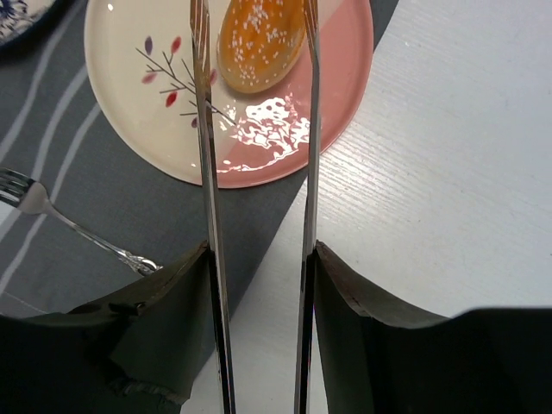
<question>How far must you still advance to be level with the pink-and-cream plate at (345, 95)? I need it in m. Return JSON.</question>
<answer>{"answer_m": 0.144}</answer>
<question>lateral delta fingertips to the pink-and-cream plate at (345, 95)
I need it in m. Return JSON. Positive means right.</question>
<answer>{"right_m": 0.057}</answer>
